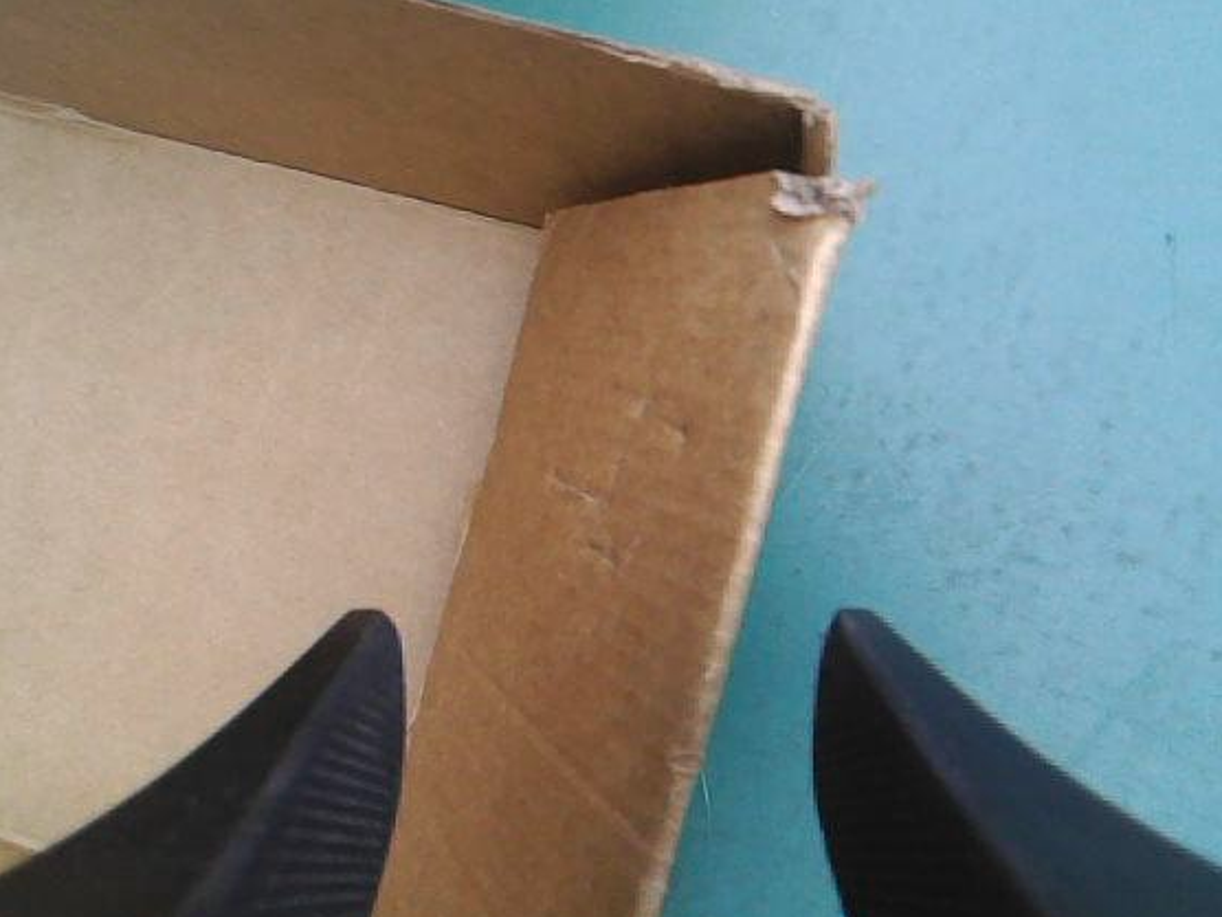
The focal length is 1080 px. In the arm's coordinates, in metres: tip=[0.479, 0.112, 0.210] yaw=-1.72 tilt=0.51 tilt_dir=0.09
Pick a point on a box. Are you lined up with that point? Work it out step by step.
Box: pixel (317, 297)
Going straight down, the gripper lands at: (627, 661)
Gap right in the image ≈ -0.085 m
Gap up in the image ≈ 0.074 m
Image right, in the arm's axes = (cos(yaw), sin(yaw)) = (cos(-1.72), sin(-1.72)) = (-0.149, -0.989)
Image up, in the arm's axes = (-sin(yaw), cos(yaw)) = (0.989, -0.149)
Move = gap right · image right + gap up · image up = -0.085 · (-0.149, -0.989) + 0.074 · (0.989, -0.149) = (0.086, 0.073) m
New position = tip + move = (0.479, 0.112) + (0.086, 0.073) = (0.565, 0.185) m
Length of the move = √(0.086² + 0.073²) = 0.113 m
Lined up (within 0.02 m)? 0.113 ≥ 0.02, so no
